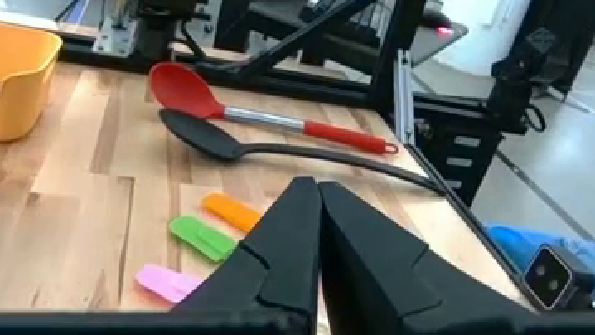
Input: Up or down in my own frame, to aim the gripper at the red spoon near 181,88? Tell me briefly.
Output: It's down.
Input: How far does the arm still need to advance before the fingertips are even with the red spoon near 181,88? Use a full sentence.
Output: The approach-axis offset between the TCP and the red spoon near 181,88 is 41.6 cm.
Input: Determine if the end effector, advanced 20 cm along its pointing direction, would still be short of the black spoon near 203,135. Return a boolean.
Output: True
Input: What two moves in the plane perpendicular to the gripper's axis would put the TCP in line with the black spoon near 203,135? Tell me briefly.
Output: It's 7.1 cm to the left and 13.6 cm down.
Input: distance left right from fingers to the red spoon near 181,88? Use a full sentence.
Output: Relative to the jaws, the side-to-side position of the red spoon near 181,88 is 9.9 cm to the left.
